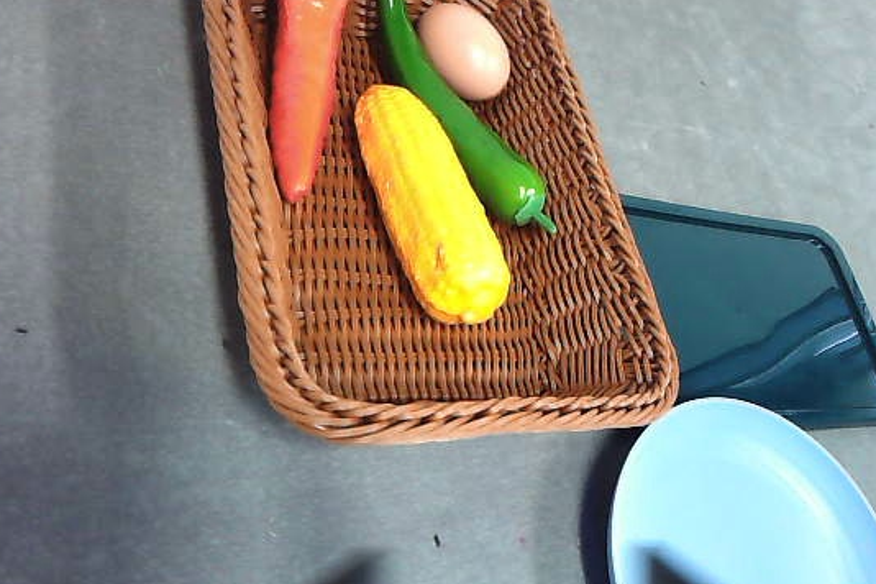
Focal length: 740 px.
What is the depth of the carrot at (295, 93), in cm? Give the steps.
Physical size ≈ 3.0 cm
Endpoints: (272, 90), (335, 99)
Size in the image = sqrt((335 - 272)^2 + (99 - 90)^2) = 64 px
Depth = focal length * physical size / size in the image = 740 * 3.0 / 64 = 34.7 cm
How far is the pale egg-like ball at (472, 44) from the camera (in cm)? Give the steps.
Physical size ≈ 4.0 cm
Endpoints: (439, 68), (495, 28)
Size in the image = sqrt((495 - 439)^2 + (68 - 28)^2) = 69 px
Depth = focal length * physical size / size in the image = 740 * 4.0 / 69 = 42.9 cm
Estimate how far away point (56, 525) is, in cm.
26.6
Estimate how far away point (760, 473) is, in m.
0.441
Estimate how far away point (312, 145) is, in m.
0.348
